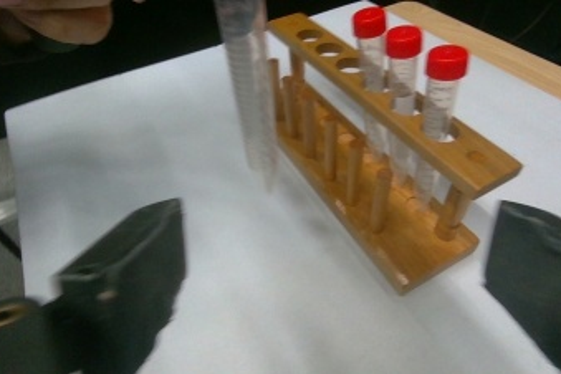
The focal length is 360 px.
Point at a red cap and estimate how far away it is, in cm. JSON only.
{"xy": [447, 60], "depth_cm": 17.8}
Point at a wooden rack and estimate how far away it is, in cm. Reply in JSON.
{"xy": [414, 239], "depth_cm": 24.8}
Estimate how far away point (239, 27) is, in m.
0.125
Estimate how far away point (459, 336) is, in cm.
21.9
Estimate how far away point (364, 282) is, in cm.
24.6
